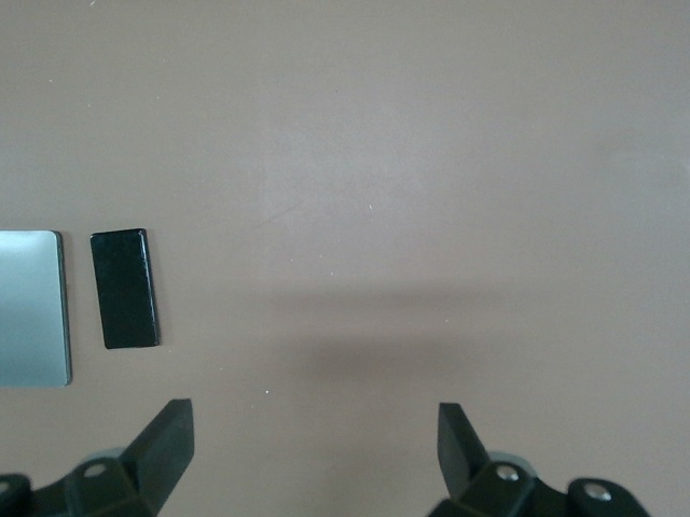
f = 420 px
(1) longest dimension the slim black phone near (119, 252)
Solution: 155 millimetres
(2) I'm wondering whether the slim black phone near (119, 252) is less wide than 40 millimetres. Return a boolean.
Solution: false
